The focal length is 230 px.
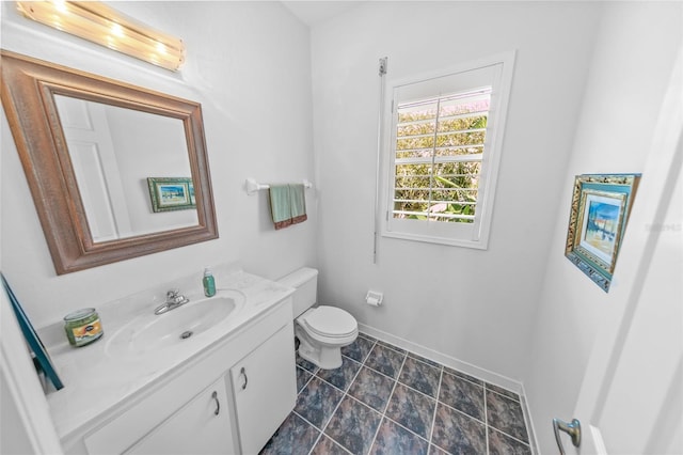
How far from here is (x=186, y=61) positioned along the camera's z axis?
1.16 meters

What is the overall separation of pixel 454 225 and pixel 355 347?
1.30m

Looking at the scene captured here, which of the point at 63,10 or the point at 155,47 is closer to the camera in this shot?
the point at 63,10

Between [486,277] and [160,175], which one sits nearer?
[160,175]

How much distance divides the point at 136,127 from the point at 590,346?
2027 mm

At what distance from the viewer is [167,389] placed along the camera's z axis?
30.4 inches

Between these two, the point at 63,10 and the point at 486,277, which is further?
the point at 486,277

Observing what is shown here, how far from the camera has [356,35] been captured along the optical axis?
1.67m

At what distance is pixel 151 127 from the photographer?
1078mm

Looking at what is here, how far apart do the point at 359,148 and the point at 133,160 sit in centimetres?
137

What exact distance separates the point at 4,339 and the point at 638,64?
167 centimetres

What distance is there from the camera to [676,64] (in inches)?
15.1

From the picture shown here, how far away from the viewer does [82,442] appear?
612 millimetres

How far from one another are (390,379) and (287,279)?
1.07m

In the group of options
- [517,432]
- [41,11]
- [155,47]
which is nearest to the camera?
[41,11]

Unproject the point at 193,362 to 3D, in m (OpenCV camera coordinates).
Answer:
(-0.55, 0.50, 0.84)

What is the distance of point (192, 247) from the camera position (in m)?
1.27

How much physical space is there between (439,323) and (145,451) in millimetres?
1719

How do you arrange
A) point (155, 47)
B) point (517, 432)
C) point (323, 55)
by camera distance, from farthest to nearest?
point (323, 55) → point (517, 432) → point (155, 47)

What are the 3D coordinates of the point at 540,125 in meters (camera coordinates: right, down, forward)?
(1.08, -0.56, 1.24)

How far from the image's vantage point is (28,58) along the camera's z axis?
76 centimetres

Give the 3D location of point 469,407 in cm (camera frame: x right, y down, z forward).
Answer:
(82, 116, 147)

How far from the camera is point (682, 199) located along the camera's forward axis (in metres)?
0.34
